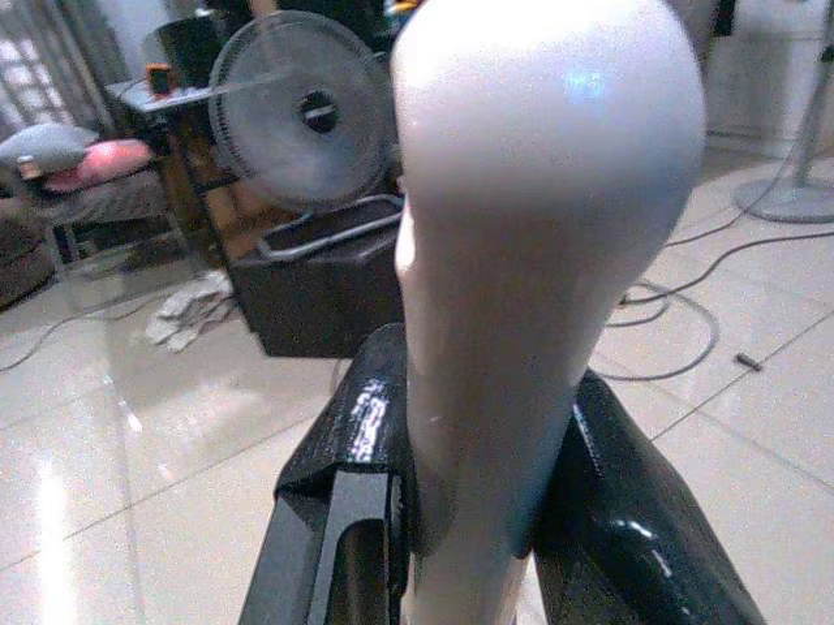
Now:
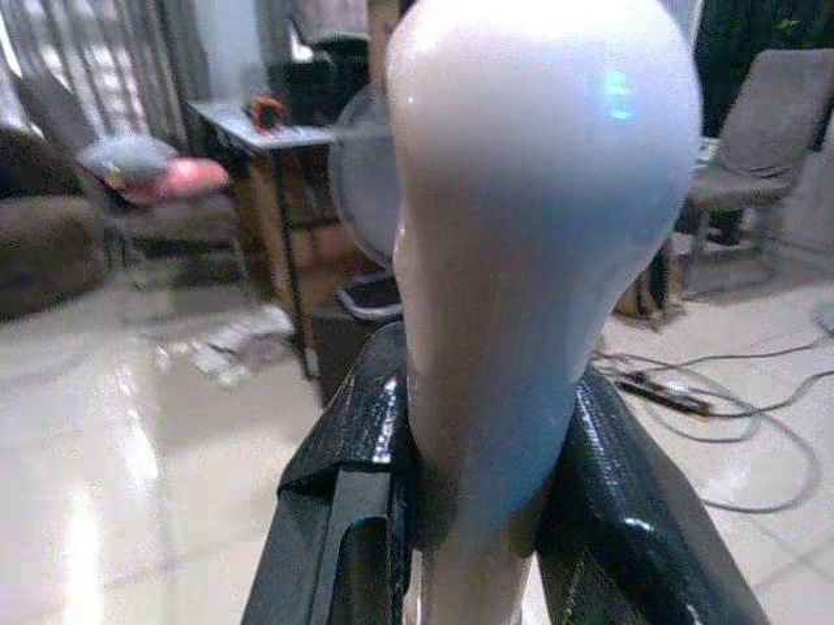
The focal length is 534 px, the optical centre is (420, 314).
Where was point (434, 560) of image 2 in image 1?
on the gripper
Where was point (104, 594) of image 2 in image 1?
[73, 539]
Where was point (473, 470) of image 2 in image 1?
on the gripper
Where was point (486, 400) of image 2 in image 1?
on the gripper
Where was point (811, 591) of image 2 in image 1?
[700, 435]
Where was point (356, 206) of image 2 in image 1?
[246, 153]
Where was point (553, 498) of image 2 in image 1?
on the gripper
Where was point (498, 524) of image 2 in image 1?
on the gripper
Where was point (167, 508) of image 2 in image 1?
[125, 461]
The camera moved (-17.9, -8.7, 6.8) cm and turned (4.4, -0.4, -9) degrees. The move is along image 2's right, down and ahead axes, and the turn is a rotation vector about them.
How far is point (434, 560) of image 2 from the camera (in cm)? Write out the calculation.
Match in image 1: it moves with the camera, so can't triangulate
Depth by eye ≈ 7.6 cm
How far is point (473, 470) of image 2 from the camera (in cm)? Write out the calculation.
Match in image 1: it moves with the camera, so can't triangulate
Depth by eye ≈ 6.1 cm
